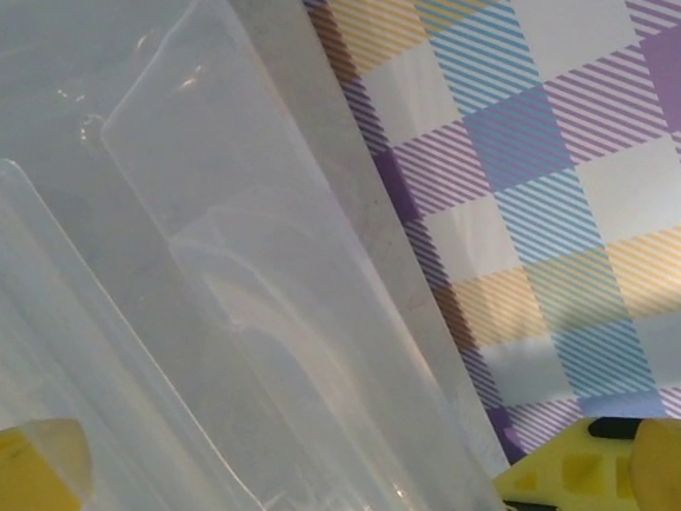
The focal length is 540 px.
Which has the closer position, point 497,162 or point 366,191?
point 366,191

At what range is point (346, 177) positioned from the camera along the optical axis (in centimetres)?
50.3

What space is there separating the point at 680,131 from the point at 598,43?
4.27 inches

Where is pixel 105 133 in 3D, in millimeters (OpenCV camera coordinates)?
(-156, -81, 360)

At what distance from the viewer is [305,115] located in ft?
1.564

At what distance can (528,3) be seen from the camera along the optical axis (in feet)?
1.619

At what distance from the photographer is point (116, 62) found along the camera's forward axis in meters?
0.369

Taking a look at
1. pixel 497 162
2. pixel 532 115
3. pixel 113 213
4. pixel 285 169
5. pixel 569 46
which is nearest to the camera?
pixel 113 213

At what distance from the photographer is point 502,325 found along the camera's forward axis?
2.089 feet

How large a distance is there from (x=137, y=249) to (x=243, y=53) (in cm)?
18.4

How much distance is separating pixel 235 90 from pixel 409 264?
9.59 inches

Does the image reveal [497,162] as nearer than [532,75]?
No

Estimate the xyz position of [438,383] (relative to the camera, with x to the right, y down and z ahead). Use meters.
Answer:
(0.098, 0.127, 0.540)

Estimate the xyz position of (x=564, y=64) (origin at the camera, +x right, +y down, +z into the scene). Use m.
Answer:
(0.211, -0.180, 0.499)

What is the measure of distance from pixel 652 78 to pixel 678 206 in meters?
0.123

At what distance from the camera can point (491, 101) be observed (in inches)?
21.44

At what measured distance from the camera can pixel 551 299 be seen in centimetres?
59.5

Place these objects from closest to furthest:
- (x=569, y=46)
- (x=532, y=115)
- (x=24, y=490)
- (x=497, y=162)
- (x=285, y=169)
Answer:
(x=24, y=490) → (x=285, y=169) → (x=569, y=46) → (x=532, y=115) → (x=497, y=162)

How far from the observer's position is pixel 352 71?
60.2 centimetres

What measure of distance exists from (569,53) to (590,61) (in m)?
0.020

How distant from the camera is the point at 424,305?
21.91 inches

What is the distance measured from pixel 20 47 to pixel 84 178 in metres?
0.082

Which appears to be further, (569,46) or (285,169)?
(569,46)
